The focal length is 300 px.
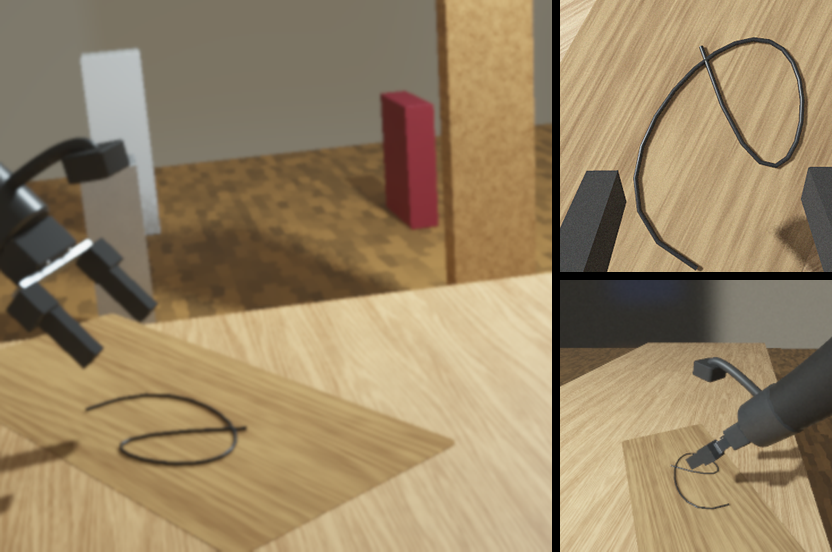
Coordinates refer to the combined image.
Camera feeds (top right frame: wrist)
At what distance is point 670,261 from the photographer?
0.219 metres

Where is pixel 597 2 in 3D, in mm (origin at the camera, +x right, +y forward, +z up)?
(-81, 252, 111)

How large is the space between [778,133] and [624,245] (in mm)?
139

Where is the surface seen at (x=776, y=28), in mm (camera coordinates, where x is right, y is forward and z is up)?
(63, 233, 84)

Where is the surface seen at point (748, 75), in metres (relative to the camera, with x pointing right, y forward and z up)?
(0.041, 0.230, 0.047)

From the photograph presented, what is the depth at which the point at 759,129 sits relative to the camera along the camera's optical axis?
0.735ft

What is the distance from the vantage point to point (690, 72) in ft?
0.761

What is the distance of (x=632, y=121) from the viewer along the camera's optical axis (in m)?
0.236

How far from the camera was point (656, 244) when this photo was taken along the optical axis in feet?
0.719

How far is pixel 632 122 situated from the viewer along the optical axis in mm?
236

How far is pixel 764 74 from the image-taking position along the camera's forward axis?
22.9cm

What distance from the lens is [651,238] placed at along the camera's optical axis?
0.731 ft

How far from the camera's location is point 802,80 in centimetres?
22.5
